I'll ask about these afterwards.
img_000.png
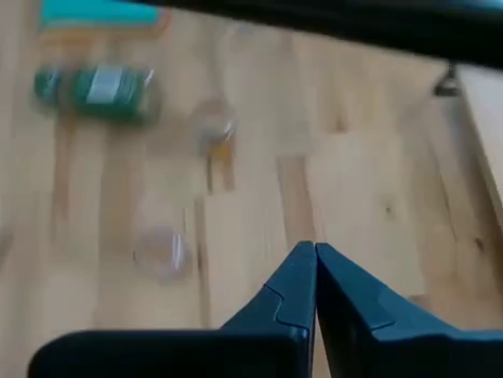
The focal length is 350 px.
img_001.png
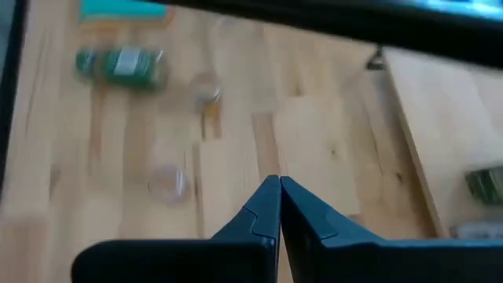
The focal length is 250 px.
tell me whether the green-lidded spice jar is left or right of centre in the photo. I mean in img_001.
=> left
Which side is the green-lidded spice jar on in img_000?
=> left
